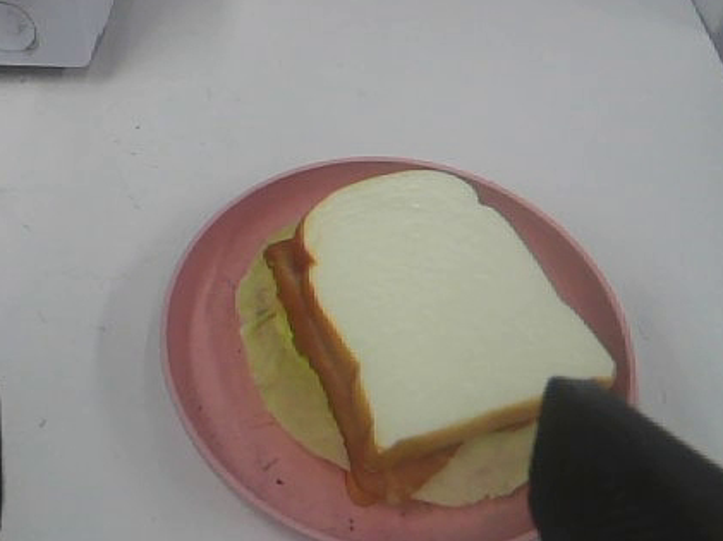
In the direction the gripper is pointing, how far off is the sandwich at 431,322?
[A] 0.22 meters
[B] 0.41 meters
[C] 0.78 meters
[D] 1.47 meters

A

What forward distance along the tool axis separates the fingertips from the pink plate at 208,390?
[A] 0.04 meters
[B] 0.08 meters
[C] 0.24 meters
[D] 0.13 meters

C

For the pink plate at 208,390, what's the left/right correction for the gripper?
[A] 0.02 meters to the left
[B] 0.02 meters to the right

A

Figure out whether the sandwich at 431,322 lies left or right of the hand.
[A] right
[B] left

A

